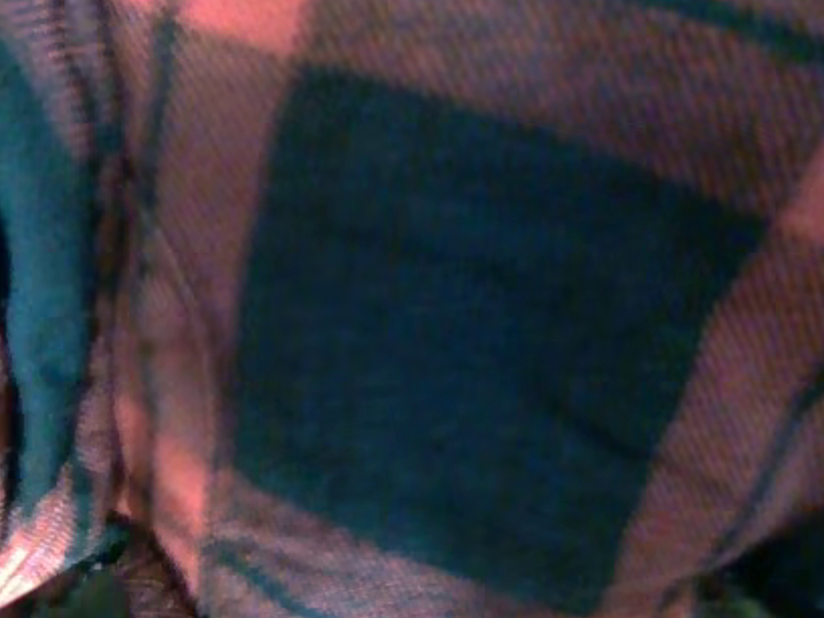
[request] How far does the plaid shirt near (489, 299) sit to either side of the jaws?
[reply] 1.2 centimetres right
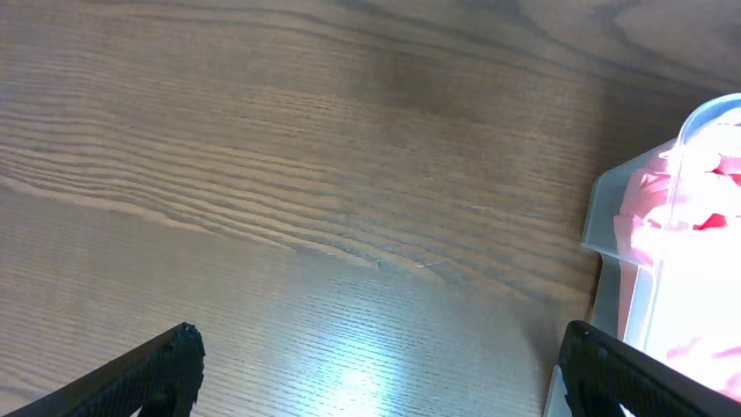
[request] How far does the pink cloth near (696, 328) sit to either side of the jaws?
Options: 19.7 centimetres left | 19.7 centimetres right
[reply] 19.7 centimetres right
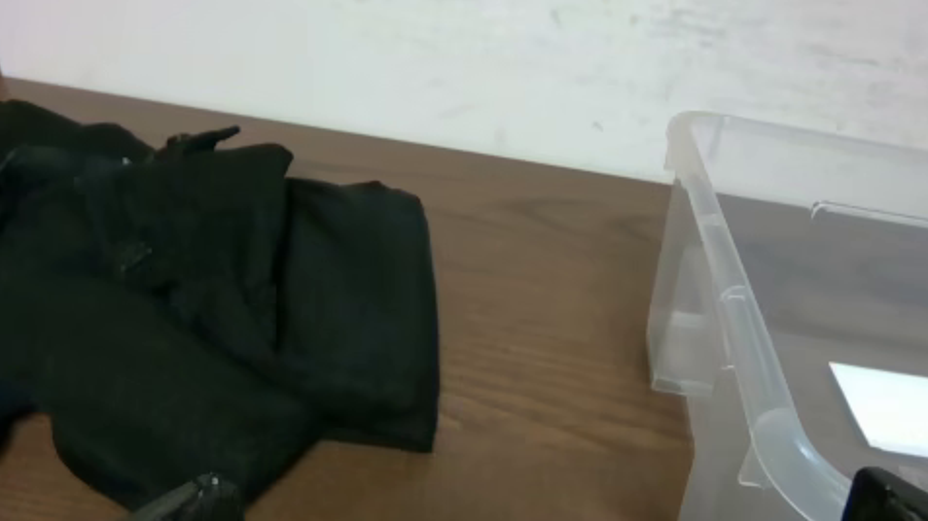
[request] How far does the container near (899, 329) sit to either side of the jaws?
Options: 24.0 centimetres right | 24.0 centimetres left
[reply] 24.0 centimetres right
